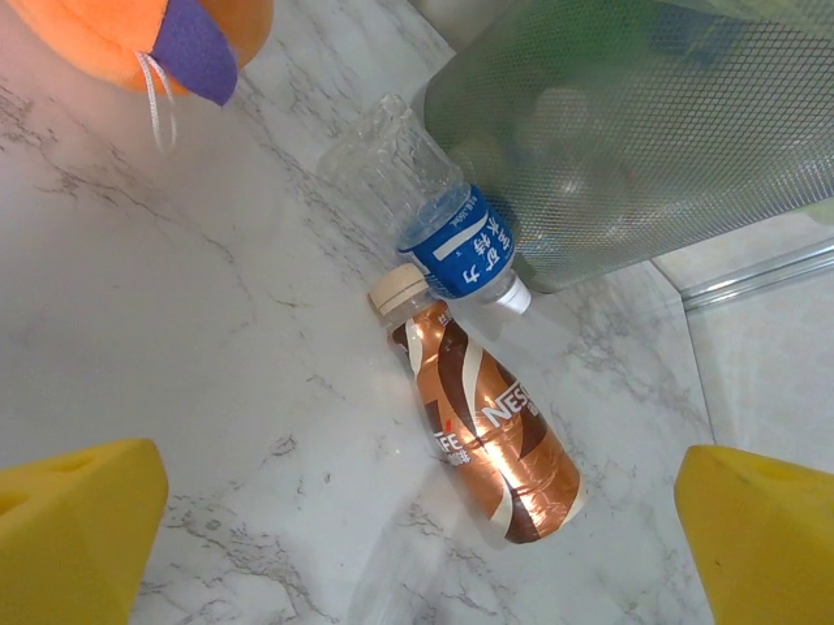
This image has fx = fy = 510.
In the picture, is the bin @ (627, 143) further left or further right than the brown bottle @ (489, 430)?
Right

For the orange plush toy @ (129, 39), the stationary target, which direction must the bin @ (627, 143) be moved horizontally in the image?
Left

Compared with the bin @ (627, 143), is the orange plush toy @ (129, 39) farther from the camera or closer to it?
Closer

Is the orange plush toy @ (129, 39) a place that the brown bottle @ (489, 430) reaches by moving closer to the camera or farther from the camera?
Closer

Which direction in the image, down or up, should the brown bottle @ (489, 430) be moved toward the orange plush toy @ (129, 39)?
Up

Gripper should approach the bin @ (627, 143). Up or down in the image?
Up

